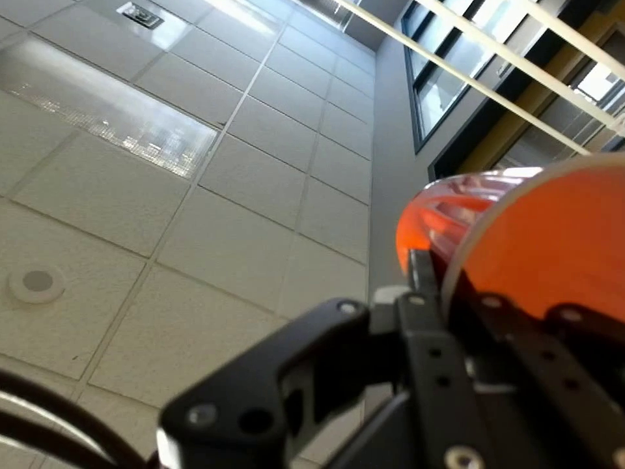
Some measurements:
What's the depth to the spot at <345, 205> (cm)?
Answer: 359.6 cm
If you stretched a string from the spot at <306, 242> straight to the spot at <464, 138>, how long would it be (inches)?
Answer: 68.6 in
